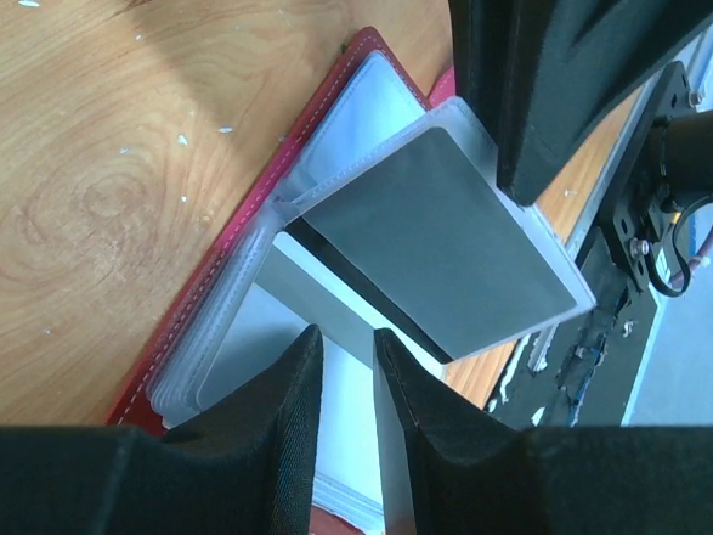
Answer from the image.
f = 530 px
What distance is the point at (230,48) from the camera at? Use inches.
6 inches.

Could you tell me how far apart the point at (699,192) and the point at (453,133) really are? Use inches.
12 inches.

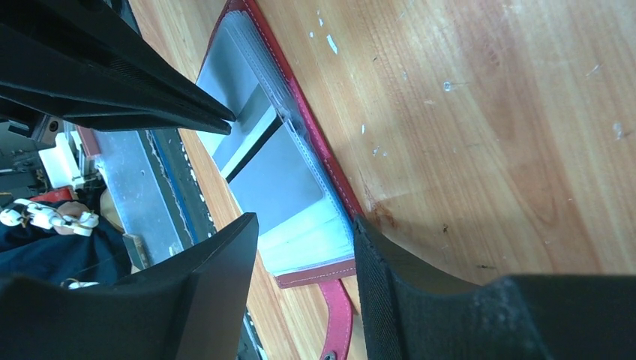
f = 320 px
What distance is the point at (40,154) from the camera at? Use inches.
34 inches.

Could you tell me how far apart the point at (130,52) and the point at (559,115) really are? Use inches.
6 inches.

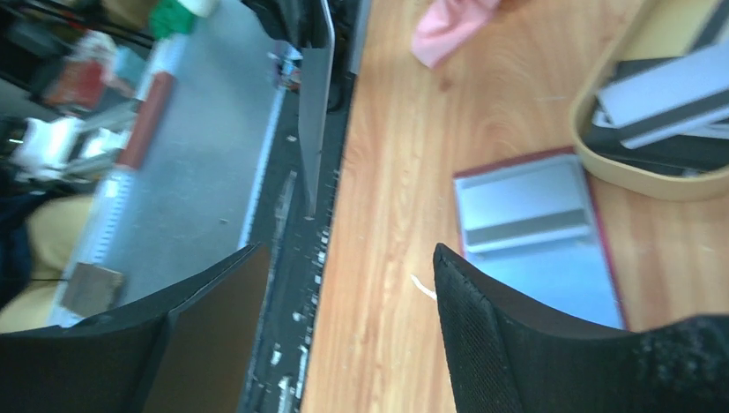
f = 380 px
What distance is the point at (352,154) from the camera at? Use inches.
17 inches.

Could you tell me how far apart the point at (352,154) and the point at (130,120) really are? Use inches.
22 inches.

